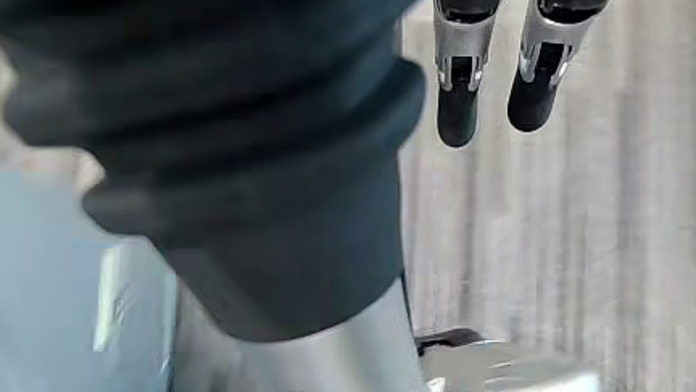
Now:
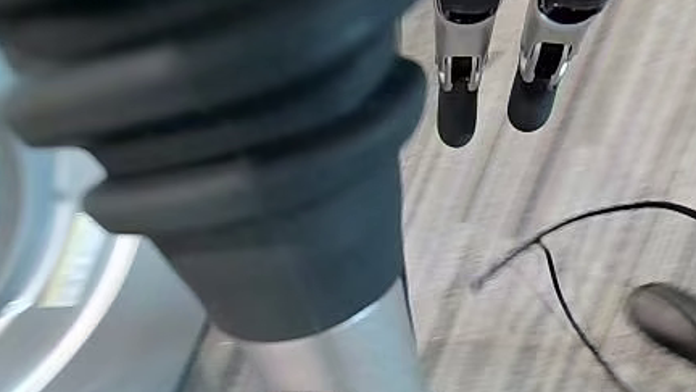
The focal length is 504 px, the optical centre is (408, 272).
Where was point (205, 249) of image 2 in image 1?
on the gripper
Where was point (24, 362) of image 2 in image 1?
out of view
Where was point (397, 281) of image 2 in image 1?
on the gripper
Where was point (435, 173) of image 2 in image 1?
hidden
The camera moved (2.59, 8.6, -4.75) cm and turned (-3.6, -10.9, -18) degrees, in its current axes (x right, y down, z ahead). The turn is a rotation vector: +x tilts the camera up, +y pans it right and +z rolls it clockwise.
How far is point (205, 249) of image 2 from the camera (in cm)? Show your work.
Match in image 1: it moves with the camera, so can't triangulate
Depth ≈ 6.1 cm
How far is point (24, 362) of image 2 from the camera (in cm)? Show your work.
Match in image 1: out of view, so can't triangulate
Depth ≈ 42.9 cm
